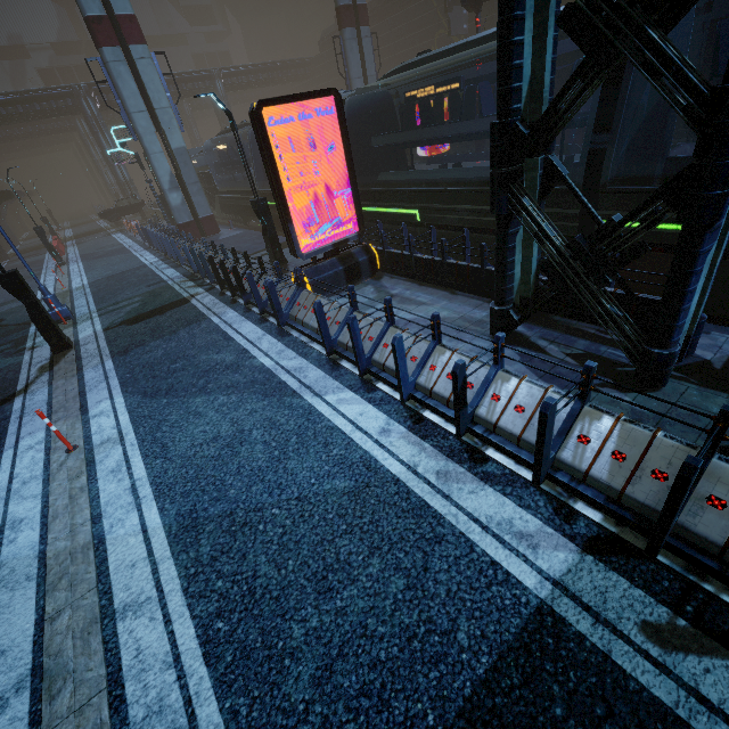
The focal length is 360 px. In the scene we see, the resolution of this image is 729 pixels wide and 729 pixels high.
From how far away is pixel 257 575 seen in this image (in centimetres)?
419

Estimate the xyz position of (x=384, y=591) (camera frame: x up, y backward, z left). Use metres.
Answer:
(-2.37, -3.80, -0.21)

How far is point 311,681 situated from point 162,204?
3027 centimetres

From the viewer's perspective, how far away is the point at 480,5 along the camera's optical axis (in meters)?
18.2

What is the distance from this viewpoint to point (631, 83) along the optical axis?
6.12m

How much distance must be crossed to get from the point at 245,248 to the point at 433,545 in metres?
17.3

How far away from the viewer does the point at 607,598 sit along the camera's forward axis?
339cm

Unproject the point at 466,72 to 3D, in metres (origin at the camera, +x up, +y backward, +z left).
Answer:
(25.95, -32.38, -9.05)

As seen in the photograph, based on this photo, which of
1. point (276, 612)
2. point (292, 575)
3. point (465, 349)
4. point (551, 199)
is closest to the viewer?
point (276, 612)

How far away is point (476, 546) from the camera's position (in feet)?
13.1

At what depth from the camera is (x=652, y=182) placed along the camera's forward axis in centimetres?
798

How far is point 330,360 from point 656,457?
560 cm

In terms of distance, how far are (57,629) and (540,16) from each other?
983 centimetres

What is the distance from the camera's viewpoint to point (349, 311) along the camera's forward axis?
786cm

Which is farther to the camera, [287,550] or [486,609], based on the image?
[287,550]

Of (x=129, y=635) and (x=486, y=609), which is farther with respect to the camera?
(x=129, y=635)

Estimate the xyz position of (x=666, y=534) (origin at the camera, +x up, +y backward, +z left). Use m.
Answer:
(-1.58, -3.37, -2.80)

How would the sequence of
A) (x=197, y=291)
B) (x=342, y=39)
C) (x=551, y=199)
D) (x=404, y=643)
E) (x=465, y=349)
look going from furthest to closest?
(x=342, y=39) → (x=197, y=291) → (x=551, y=199) → (x=465, y=349) → (x=404, y=643)

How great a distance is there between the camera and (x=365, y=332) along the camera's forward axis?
740 cm

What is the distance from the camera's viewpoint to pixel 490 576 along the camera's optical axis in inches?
147

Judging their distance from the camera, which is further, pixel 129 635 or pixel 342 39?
pixel 342 39

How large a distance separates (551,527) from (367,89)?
2949cm

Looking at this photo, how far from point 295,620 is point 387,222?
11340 mm
